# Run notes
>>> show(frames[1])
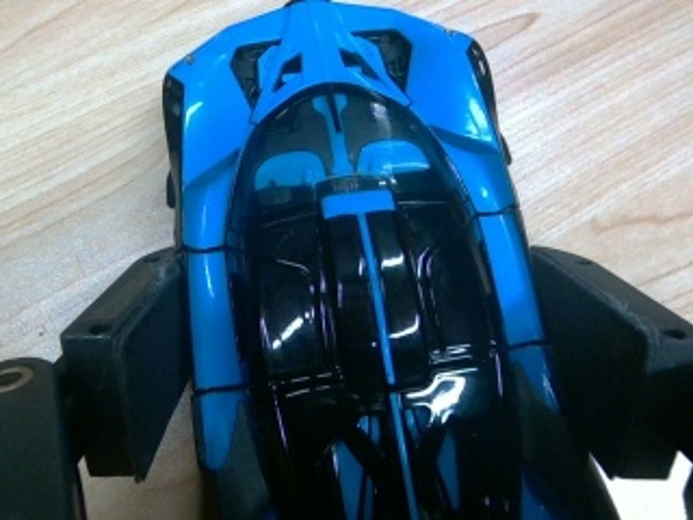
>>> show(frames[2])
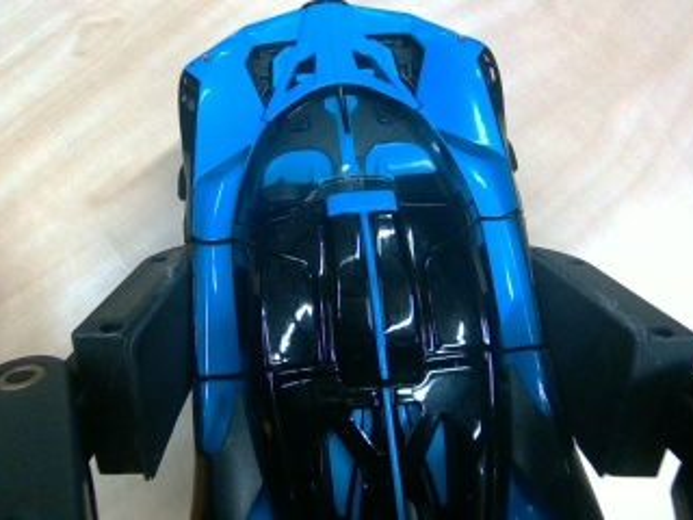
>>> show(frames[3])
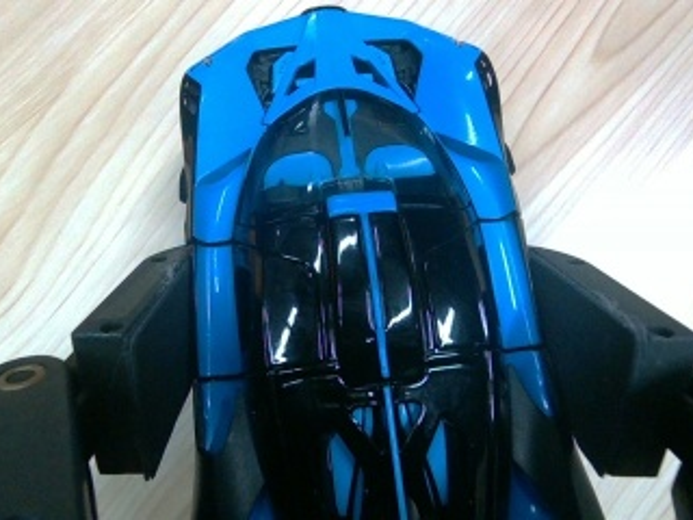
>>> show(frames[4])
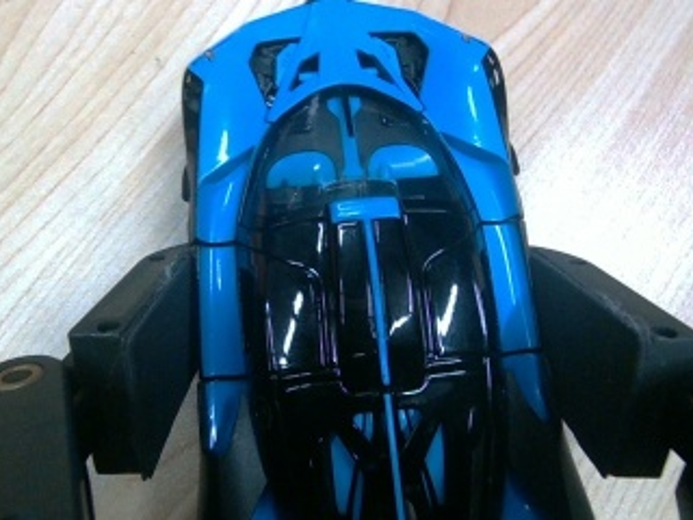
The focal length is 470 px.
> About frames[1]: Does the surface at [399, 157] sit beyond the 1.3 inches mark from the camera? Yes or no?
Yes.
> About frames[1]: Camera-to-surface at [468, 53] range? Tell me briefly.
Maybe 3.6 inches.
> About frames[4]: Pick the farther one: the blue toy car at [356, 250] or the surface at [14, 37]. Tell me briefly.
Probably the surface at [14, 37].
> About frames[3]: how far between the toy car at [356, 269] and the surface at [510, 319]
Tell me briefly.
Somewhere around 1.1 inches.
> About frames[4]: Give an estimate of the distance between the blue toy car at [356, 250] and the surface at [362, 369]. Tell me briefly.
Somewhere around 0.7 inches.
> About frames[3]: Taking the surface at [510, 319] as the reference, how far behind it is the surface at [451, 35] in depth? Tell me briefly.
Estimated 2.9 inches.
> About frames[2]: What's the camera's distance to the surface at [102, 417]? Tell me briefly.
About 2.5 inches.
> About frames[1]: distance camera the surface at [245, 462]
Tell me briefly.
2.8 inches, roughly.
